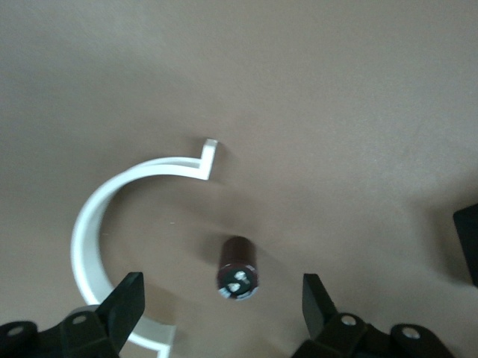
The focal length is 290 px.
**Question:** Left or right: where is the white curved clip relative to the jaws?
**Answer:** left

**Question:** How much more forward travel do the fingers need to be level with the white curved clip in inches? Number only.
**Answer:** 2.9

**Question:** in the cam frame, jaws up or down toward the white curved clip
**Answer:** down

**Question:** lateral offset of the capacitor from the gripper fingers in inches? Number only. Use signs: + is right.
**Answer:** 0.3

